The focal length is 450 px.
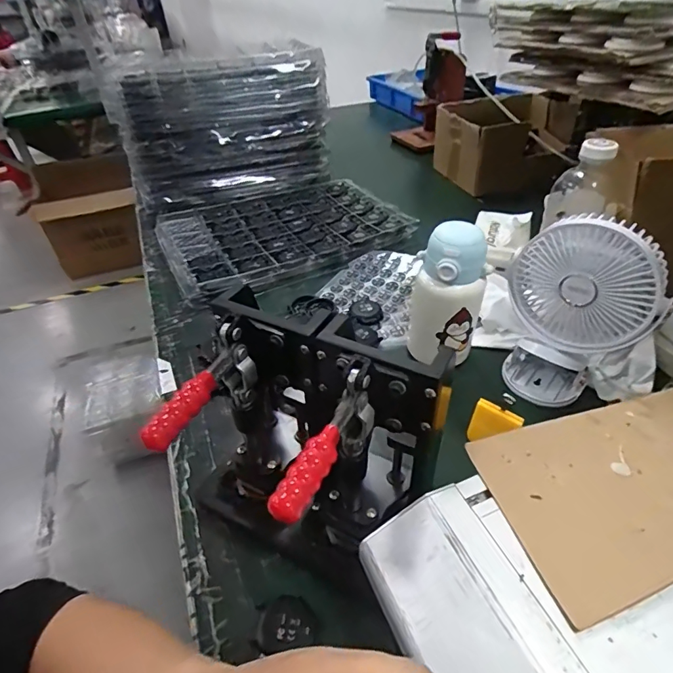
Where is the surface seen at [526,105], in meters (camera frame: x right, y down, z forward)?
(0.479, -0.581, 1.122)

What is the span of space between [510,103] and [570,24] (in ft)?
1.326

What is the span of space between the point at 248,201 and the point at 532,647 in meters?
0.972

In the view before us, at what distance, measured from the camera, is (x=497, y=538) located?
270 millimetres

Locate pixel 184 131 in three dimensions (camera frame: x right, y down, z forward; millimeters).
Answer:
(-322, -435, 945)

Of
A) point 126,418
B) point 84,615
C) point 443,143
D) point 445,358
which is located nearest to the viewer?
point 84,615

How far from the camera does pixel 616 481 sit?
0.947ft

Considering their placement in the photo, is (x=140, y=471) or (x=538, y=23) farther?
(x=140, y=471)

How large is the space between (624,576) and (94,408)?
4.507 ft

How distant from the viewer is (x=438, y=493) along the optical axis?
29.0cm

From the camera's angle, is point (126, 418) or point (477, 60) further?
point (477, 60)

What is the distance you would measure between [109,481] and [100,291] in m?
1.177

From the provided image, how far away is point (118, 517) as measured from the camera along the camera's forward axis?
1.390 metres

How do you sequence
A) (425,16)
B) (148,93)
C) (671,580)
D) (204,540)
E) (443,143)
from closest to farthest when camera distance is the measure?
(671,580), (204,540), (148,93), (443,143), (425,16)

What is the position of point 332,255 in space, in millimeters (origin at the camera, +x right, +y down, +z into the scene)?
(-6, -142, 779)

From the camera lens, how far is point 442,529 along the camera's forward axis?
0.275 m

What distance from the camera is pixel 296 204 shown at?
37.74 inches

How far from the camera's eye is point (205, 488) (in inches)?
17.51

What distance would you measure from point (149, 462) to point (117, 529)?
0.239 metres

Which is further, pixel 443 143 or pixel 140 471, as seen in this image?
pixel 140 471

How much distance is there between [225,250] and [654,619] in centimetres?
74.7

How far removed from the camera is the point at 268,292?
0.745 metres

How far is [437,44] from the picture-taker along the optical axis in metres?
1.221
